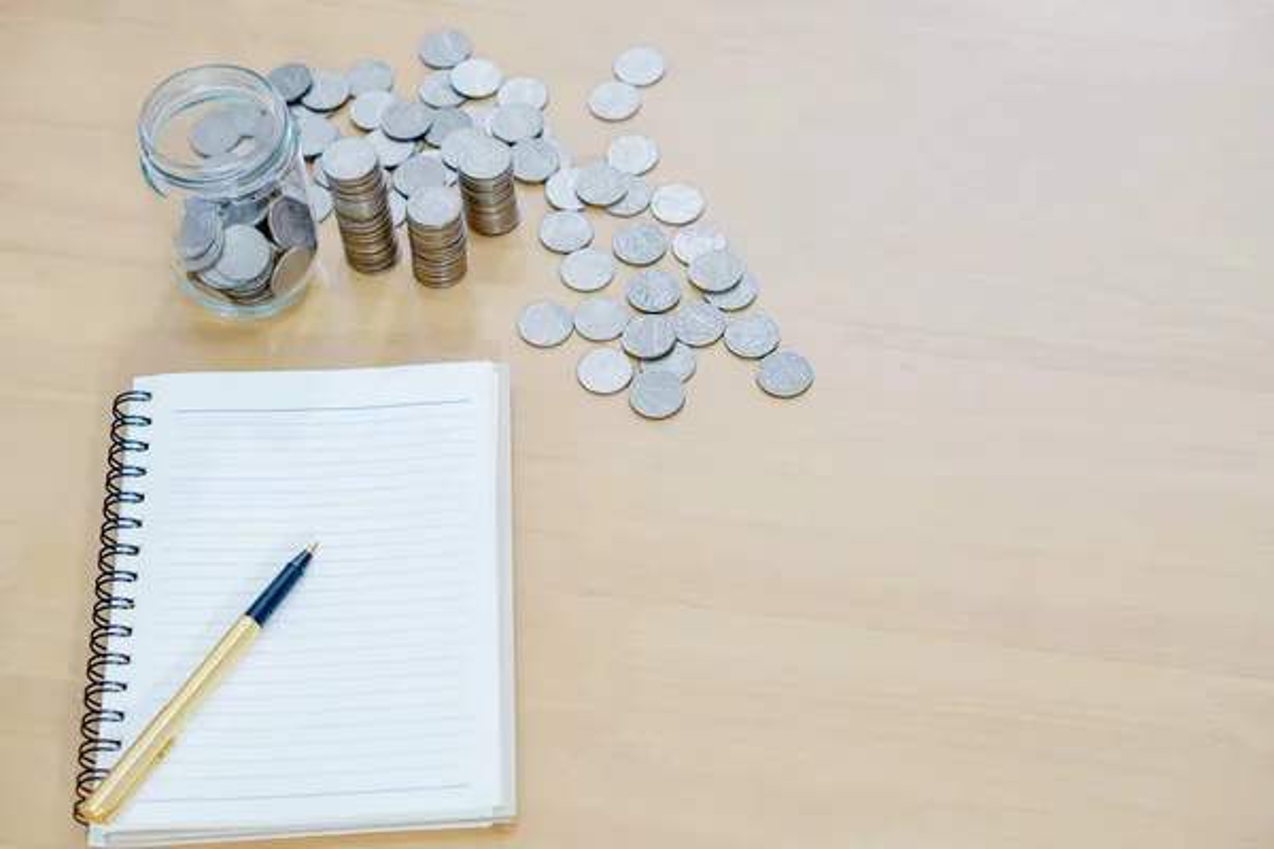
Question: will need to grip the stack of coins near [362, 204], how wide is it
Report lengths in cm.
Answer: 2.2 cm, roughly.

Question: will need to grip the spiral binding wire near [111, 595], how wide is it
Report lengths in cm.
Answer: 1.6 cm, roughly.

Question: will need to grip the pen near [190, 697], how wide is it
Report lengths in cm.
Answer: 0.9 cm, roughly.

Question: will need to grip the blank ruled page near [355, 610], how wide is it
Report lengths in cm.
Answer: 14.3 cm, roughly.

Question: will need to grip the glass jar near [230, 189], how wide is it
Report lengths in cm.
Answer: 6.3 cm, roughly.

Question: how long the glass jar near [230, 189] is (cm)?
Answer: I'd put the glass jar near [230, 189] at 10.8 cm.

